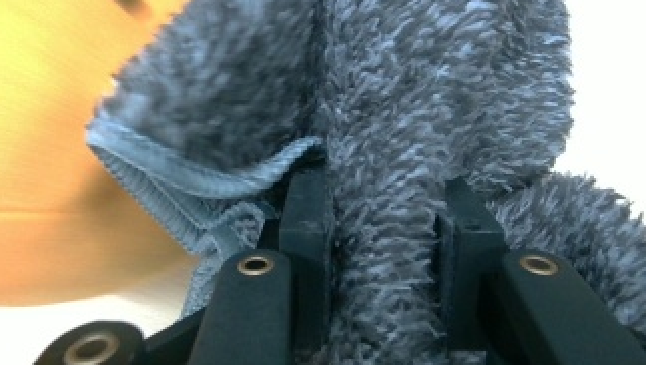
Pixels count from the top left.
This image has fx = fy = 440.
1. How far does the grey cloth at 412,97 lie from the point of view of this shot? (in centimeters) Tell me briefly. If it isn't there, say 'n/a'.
Roughly 8.4 cm.
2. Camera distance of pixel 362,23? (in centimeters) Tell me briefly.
8.4 cm.
